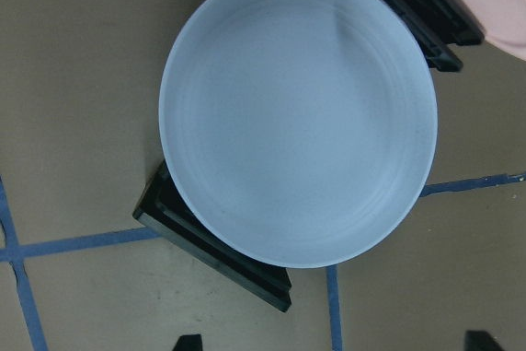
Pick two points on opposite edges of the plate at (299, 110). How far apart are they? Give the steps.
Actual span ≈ 19.5 cm
Opposite edges: (159, 117), (436, 117)
Span in the image = 436 - 159 = 277 px
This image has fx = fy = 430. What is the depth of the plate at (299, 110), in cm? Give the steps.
Distance = focal length * actual span / span in the image = 430 * 19.5 / 277 = 30.3 cm
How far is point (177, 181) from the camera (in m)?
0.27
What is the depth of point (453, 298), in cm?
41.7
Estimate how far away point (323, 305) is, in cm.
38.6
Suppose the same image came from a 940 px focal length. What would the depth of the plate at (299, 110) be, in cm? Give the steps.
Distance = focal length * actual span / span in the image = 940 * 19.5 / 277 = 66.2 cm
